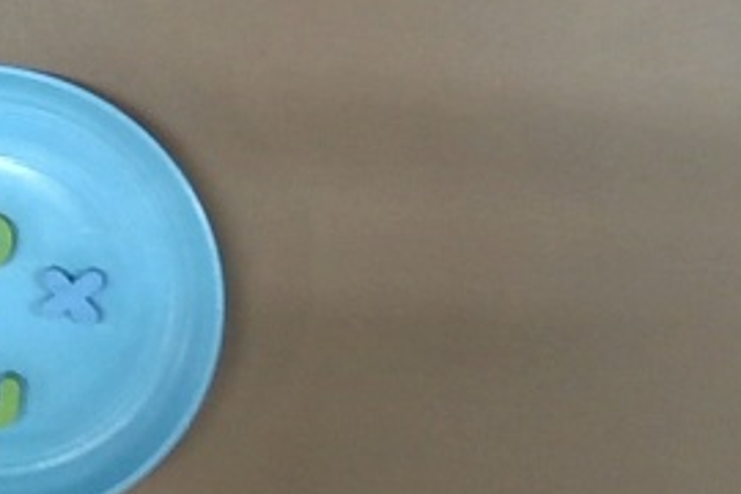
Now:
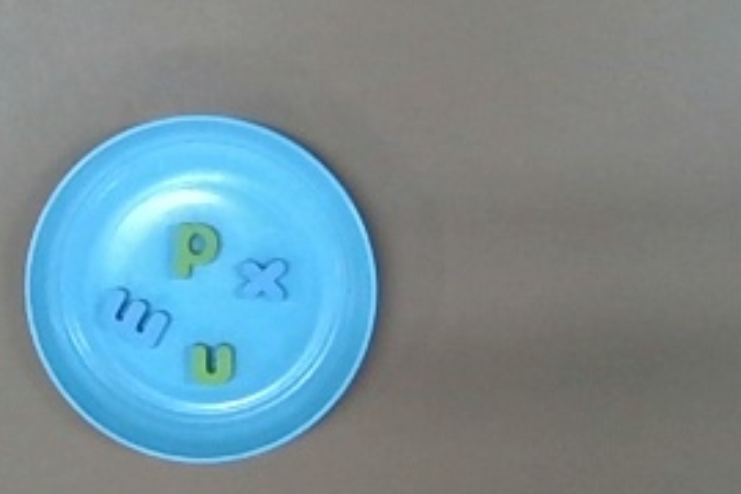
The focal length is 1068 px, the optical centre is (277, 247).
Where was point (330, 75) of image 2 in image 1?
[189, 29]
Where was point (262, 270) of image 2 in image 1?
[71, 282]
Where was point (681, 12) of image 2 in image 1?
[646, 4]
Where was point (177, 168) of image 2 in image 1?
out of view
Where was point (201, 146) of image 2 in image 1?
[1, 107]
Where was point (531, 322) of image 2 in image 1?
[412, 375]
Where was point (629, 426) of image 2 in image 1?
out of view
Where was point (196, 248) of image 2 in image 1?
out of view
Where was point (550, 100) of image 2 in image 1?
[471, 97]
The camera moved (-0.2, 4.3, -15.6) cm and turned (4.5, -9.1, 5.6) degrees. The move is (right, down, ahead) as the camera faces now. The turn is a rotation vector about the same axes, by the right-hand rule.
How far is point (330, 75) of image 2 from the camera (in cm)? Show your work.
In image 1: (189, 29)
Lens distortion: small
With the camera's turn undone = (189, 29) rotated by (-4.5, 9.1, -5.6) degrees = (342, 117)
Disparity in y = 117 - 75 = 42 px
Pixels from centre = 117 - 247 = -130 px
Depth = (focal length * move down - pixels from centre * move ahead) / disparity = (1068 * 4.3 - (-130) * (-15.6)) / 42 = (4592.4 - 2028) / 42 = 2564.4 / 42 = 61.1 cm
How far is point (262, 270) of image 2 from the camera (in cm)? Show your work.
In image 1: (71, 282)
Lens distortion: small
With the camera's turn undone = (71, 282) rotated by (-4.5, 9.1, -5.6) degrees = (251, 377)
Disparity in y = 377 - 270 = 107 px
Pixels from centre = 377 - 247 = 130 px
Depth = (focal length * move down - pixels from centre * move ahead) / disparity = (1068 * 4.3 - 130 * (-15.6)) / 107 = (4592.4 - (-2028)) / 107 = 6620.4 / 107 = 61.9 cm
